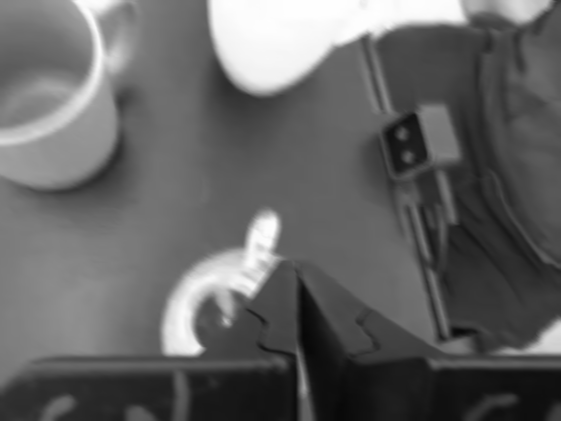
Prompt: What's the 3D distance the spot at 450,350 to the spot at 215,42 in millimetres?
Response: 263

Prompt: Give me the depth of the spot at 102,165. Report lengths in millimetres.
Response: 235

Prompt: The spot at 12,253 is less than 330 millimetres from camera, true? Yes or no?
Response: yes

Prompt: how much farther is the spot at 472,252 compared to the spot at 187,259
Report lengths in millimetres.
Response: 304

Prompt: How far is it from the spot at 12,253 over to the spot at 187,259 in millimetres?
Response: 101

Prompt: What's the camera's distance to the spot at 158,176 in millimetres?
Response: 248

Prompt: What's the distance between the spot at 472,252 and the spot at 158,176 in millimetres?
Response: 466

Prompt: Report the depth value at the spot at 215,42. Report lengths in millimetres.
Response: 242

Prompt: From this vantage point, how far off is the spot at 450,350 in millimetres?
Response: 269

